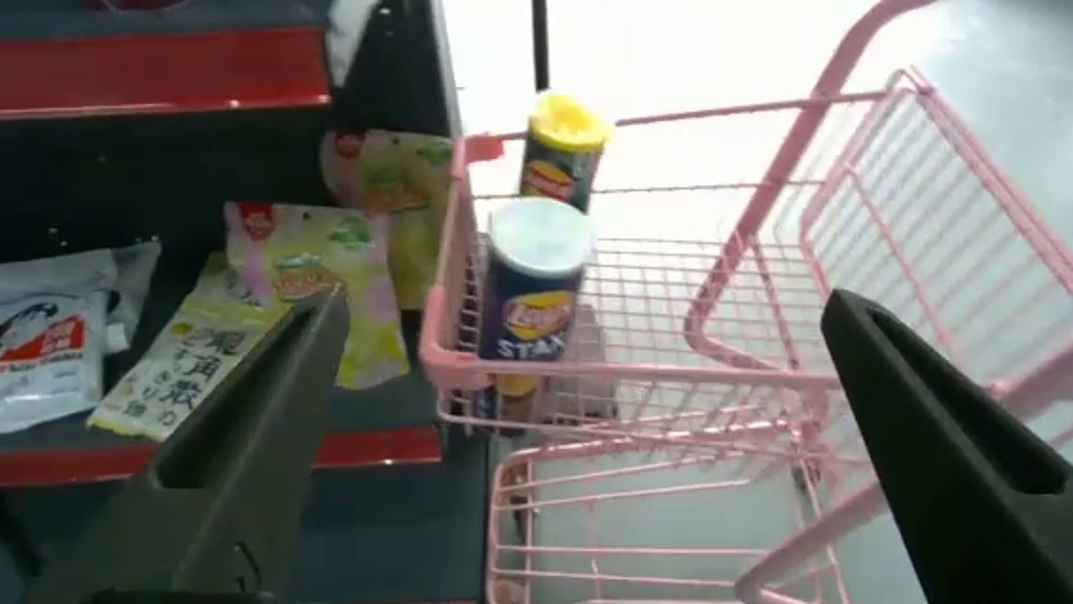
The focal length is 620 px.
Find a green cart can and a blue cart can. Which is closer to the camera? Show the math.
Green cart can: at (562, 150), depth ~ 48.1 cm
Blue cart can: at (536, 273), depth ~ 38.2 cm
Comparison: 38.2 < 48.1
Closer: blue cart can
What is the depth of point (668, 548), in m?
1.12
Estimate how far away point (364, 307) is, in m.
0.62
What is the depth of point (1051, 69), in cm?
243.7
